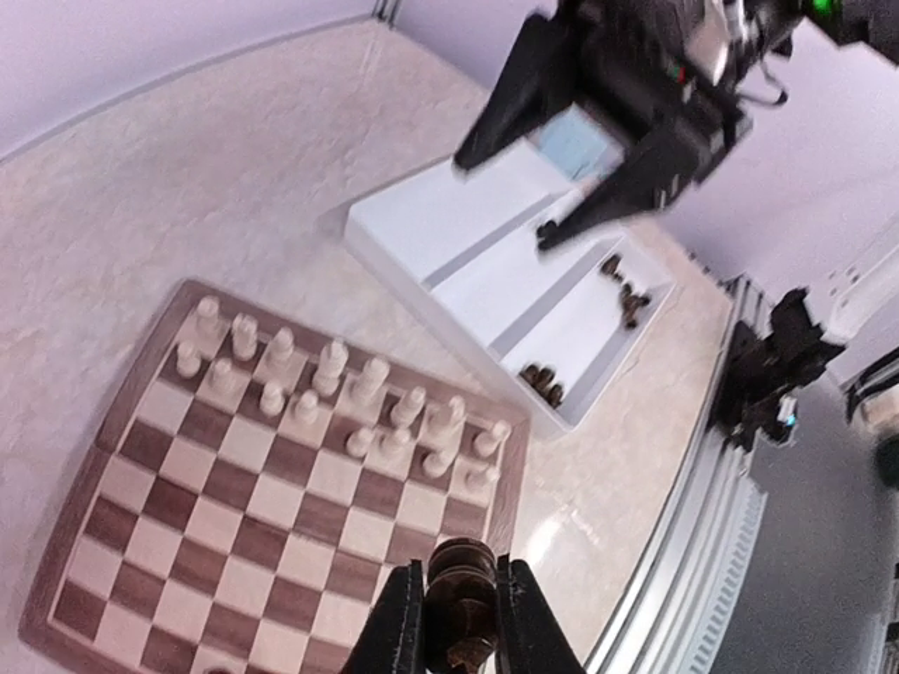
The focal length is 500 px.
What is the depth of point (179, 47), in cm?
47.4
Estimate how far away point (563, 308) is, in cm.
48.8
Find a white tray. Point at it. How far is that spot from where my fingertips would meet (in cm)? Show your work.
Where the fingertips would meet: pixel (457, 582), depth ≈ 9.4 cm
White tray: pixel (447, 239), depth ≈ 47.9 cm
Ahead = object depth - fingertip depth = 47.9 - 9.4 = 38.5 cm
Right of the fingertips ≈ -0.5 cm
Down from the fingertips ≈ -14.7 cm
Distance = sqrt(ahead^2 + right^2 + down^2) = sqrt(38.5^2 + (-0.5)^2 + (-14.7)^2) = 41.2 cm
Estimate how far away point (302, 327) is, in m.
0.353
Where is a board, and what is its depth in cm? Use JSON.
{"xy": [222, 539], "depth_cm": 26.1}
